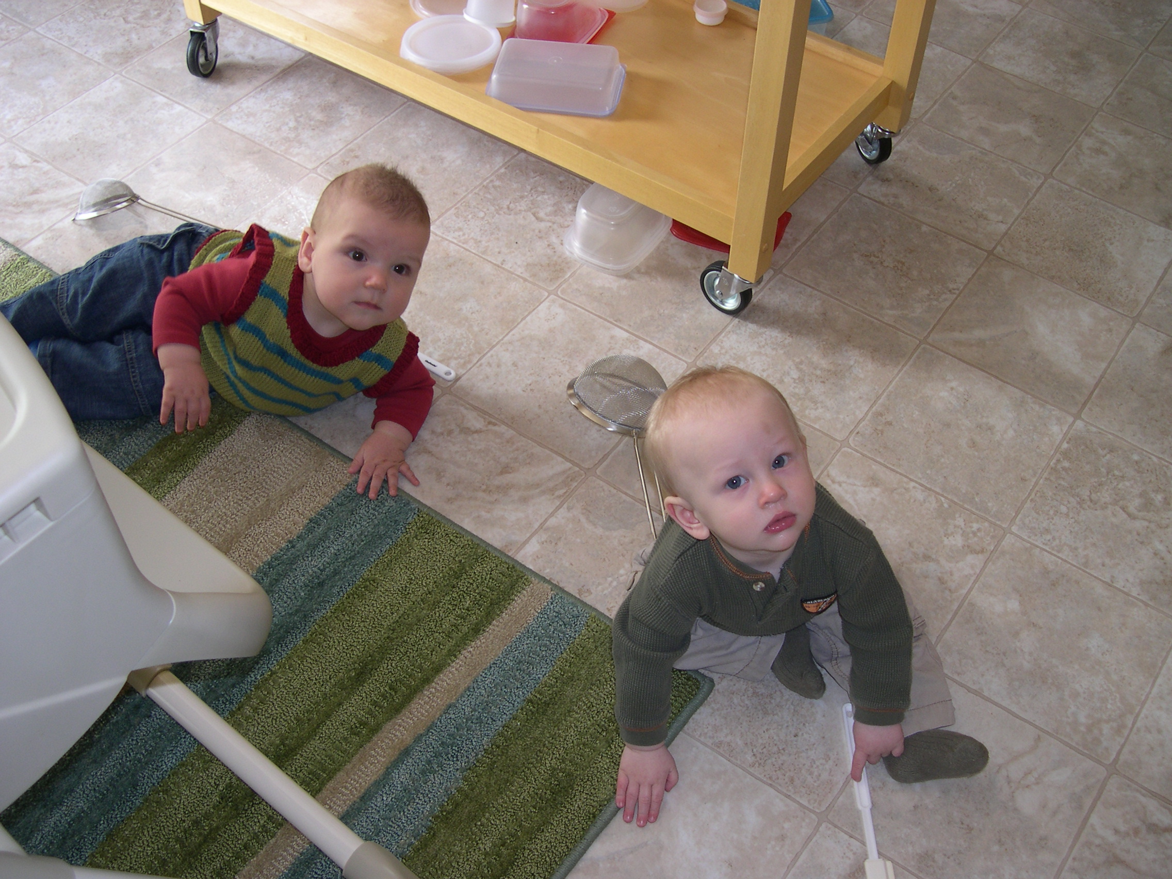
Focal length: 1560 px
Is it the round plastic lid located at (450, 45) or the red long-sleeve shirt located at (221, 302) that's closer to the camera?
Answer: red long-sleeve shirt
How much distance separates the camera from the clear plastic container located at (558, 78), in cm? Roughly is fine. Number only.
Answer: 235
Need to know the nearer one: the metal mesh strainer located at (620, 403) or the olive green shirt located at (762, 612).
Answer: olive green shirt
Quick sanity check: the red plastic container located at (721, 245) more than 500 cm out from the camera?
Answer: No
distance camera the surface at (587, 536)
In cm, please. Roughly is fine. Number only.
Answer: 207
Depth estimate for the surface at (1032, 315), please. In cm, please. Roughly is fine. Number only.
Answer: 229
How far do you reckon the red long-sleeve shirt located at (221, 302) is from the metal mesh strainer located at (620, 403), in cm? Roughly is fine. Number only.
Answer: 55
